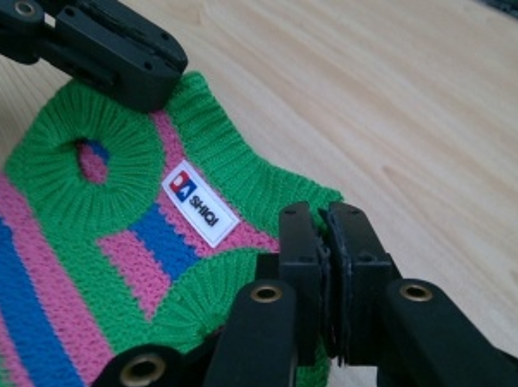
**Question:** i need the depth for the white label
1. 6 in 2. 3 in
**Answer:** 1.

